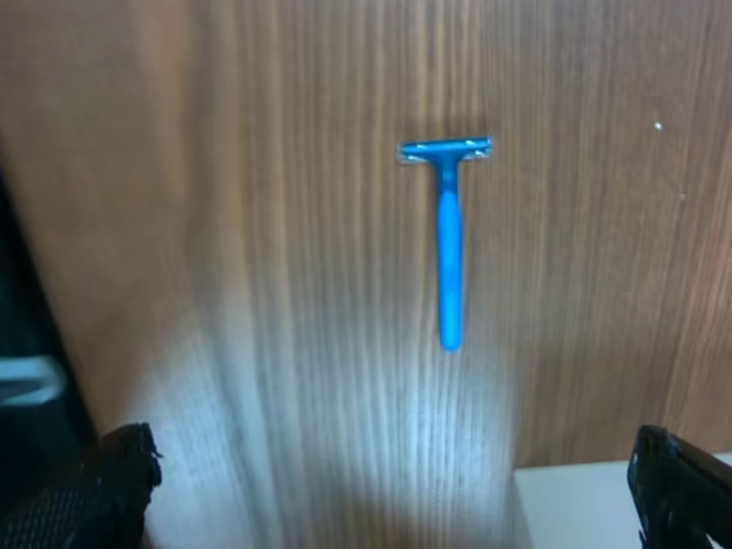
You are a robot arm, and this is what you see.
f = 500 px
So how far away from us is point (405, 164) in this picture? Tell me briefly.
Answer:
From where the picture was taken, point (405, 164) is about 238 millimeters away.
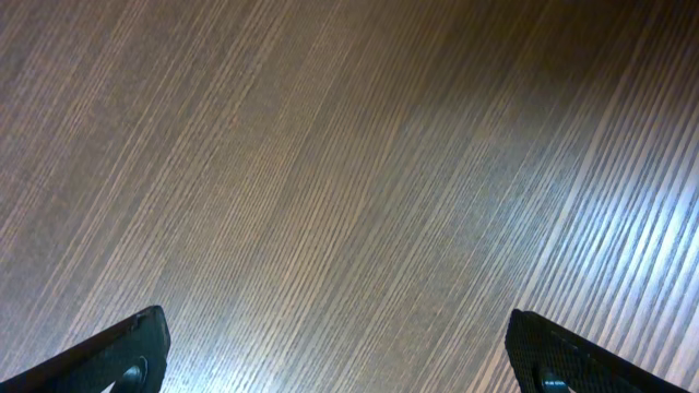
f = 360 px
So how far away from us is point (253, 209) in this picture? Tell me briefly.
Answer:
From where the picture was taken, point (253, 209) is about 236 millimeters away.
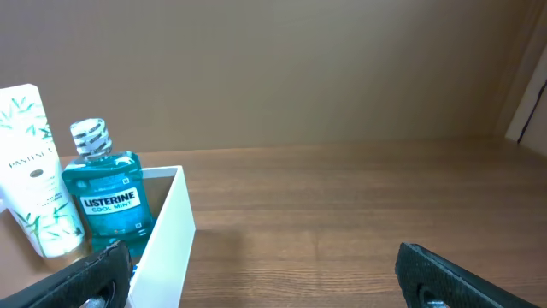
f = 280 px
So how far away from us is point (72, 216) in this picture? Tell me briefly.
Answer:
From where the picture was taken, point (72, 216) is about 322 millimeters away.
